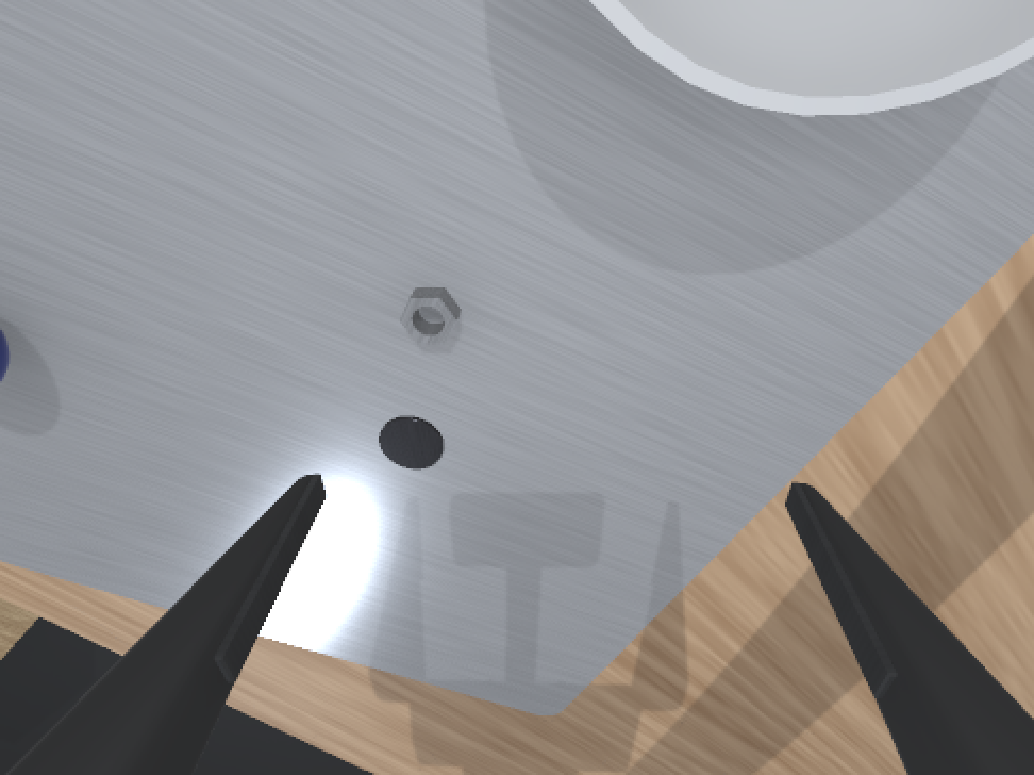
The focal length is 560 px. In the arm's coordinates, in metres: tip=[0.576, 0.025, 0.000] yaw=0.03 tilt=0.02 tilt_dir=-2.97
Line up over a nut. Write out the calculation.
Nut: pixel (424, 326)
Spot straight below the gripper: (561, 320)
Error right in the image ≈ -0.045 m
Error up in the image ≈ -0.002 m
Image right, in the arm's axes = (cos(yaw), sin(yaw)) = (cos(0.03), sin(0.03)) = (1.000, 0.030)
Image up, in the arm's axes = (-sin(yaw), cos(yaw)) = (-0.030, 1.000)
Move = error right * image right + error up * image up = -0.045 * (1.000, 0.030) + (-0.002) * (-0.030, 1.000) = (-0.045, -0.003) m
New position = tip + move = (0.576, 0.025) + (-0.045, -0.003) = (0.531, 0.022) m
Distance to move = sqrt((-0.045)^2 + (-0.003)^2) = 0.045 m
Lined up before the move (within 0.02 m)? 0.045 >= 0.02, so no
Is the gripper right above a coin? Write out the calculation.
Coin: pixel (411, 441)
Spot straight below the gripper: (561, 320)
Error right in the image ≈ -0.056 m
Error up in the image ≈ -0.051 m
Image right, in the arm's axes = (cos(yaw), sin(yaw)) = (cos(0.03), sin(0.03)) = (1.000, 0.030)
Image up, in the arm's axes = (-sin(yaw), cos(yaw)) = (-0.030, 1.000)
Move = error right * image right + error up * image up = -0.056 * (1.000, 0.030) + (-0.051) * (-0.030, 1.000) = (-0.054, -0.053) m
New position = tip + move = (0.576, 0.025) + (-0.054, -0.053) = (0.522, -0.028) m
Distance to move = sqrt((-0.054)^2 + (-0.053)^2) = 0.076 m
Lined up (within 0.02 m)? 0.076 >= 0.02, so no
